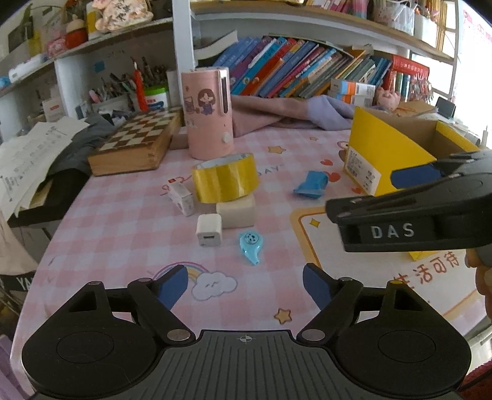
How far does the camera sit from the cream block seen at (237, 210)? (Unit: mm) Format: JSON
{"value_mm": 259}
